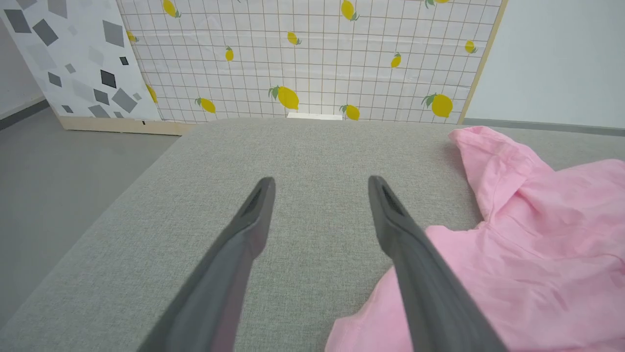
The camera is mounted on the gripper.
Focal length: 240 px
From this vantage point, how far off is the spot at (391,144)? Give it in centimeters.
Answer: 35.2cm
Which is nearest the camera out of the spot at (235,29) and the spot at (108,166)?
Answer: The spot at (235,29)
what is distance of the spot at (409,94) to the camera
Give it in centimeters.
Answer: 83.4cm
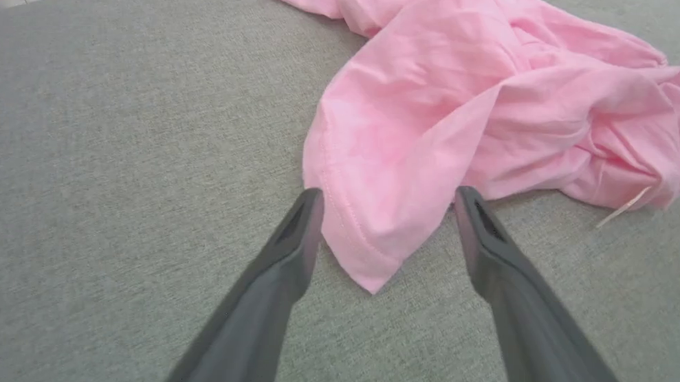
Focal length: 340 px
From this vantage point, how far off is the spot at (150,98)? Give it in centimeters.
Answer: 21.0cm
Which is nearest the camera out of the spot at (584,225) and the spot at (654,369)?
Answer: The spot at (654,369)
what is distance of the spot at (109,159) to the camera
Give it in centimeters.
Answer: 18.6cm
